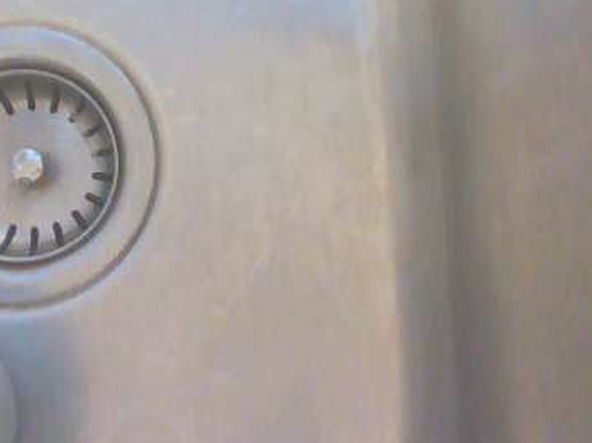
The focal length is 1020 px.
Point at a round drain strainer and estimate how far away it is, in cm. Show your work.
Position in the image: (22, 146)
Opposite edges: (21, 70), (21, 262)
Size in the image = 262 − 70 = 192 px
True size ≈ 6.3 cm
Depth = focal length × true size / size in the image = 1020 × 6.3 / 192 = 33.5 cm
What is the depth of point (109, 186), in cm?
33.4
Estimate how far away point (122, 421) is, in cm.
32.7
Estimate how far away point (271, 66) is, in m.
0.339
